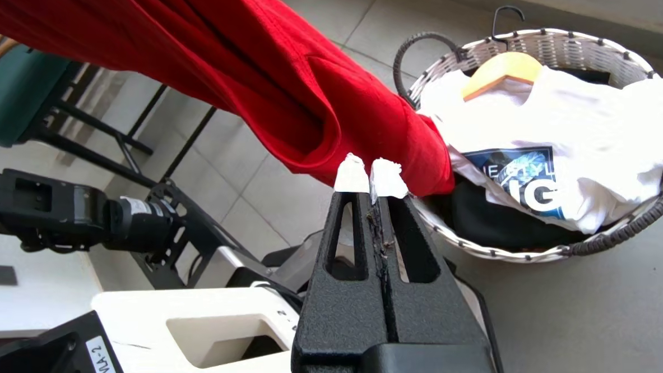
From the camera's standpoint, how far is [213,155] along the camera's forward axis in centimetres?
138.2

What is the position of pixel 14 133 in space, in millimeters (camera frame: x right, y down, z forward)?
(-786, -131, 908)

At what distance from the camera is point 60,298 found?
1.23 metres

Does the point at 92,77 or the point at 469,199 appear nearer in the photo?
the point at 469,199

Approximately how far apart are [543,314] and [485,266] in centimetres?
14.1

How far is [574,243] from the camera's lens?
1.428 ft

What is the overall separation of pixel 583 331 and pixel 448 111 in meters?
0.50

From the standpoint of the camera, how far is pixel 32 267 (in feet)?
4.13

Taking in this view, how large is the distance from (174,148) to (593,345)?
149.4cm

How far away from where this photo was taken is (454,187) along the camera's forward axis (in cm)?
56.7

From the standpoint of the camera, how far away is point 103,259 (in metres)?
1.52

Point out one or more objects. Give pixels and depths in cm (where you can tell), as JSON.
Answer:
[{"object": "wooden hanger", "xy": [500, 70]}, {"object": "laundry basket", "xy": [543, 44], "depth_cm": 55.1}, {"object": "white printed T-shirt", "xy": [582, 120], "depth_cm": 47.1}]

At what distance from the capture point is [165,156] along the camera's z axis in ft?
5.06

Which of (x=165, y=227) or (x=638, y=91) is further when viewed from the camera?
(x=165, y=227)

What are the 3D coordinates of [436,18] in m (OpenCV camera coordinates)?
(0.303, -0.484, 1.039)

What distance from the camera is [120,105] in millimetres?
1478

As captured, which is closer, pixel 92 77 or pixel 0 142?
pixel 0 142

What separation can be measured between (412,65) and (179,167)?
3.243 feet
